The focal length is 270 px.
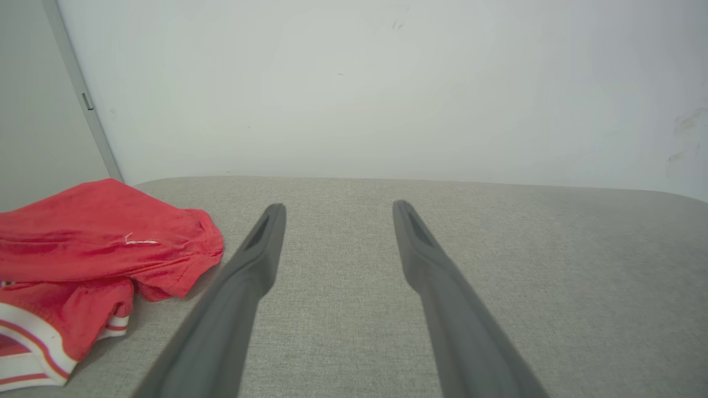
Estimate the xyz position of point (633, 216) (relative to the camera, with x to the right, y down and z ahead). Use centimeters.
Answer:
(42.5, 3.9, 38.9)

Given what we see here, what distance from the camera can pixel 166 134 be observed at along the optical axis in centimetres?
62.2

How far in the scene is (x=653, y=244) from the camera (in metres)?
0.326

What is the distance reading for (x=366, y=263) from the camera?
282 mm

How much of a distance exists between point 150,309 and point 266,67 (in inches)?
19.16

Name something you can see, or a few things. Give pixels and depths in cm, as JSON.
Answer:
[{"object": "garment", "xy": [100, 244], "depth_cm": 23.4}]

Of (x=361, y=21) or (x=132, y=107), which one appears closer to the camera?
(x=361, y=21)

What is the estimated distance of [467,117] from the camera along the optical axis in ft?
1.978

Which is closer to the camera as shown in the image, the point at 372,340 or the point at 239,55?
the point at 372,340

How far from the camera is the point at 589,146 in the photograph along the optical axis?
0.632 meters

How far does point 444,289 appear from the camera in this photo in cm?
6.7

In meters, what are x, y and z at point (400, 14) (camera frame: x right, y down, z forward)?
(0.093, -0.341, 0.514)

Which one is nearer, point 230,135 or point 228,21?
point 228,21

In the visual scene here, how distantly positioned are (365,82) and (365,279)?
44.2 centimetres

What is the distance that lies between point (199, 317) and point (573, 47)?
0.758 metres

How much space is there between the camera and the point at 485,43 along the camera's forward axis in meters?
0.536

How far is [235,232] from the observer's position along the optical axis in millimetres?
322

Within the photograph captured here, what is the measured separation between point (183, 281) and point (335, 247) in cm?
14.6
